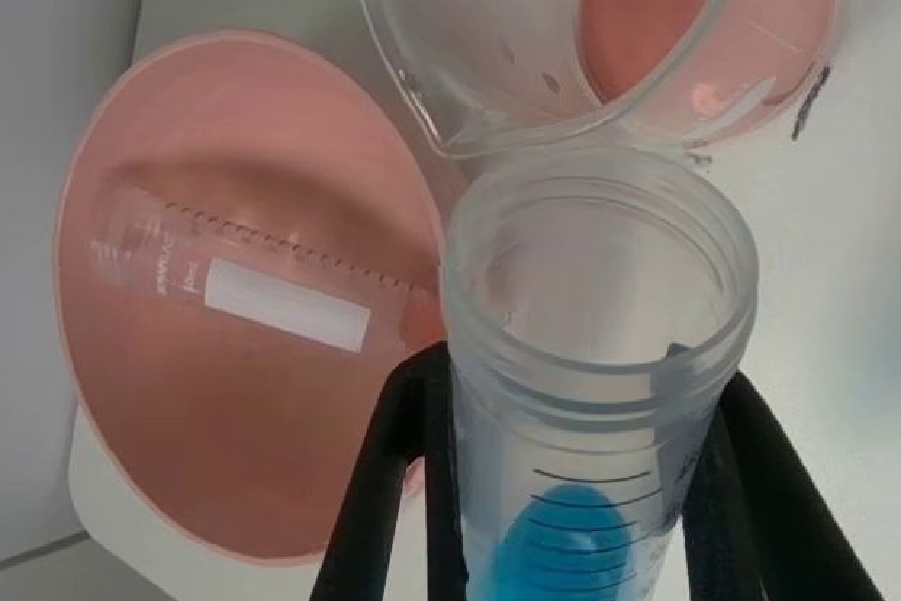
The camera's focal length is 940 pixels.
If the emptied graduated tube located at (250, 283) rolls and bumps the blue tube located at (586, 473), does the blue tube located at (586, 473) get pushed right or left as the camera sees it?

right

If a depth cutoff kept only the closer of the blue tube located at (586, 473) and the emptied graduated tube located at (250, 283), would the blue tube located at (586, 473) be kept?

yes

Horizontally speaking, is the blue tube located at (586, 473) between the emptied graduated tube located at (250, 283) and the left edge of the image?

no

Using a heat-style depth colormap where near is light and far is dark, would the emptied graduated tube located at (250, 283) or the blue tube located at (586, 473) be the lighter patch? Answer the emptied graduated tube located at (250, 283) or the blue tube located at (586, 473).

the blue tube

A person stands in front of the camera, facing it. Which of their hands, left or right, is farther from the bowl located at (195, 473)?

left

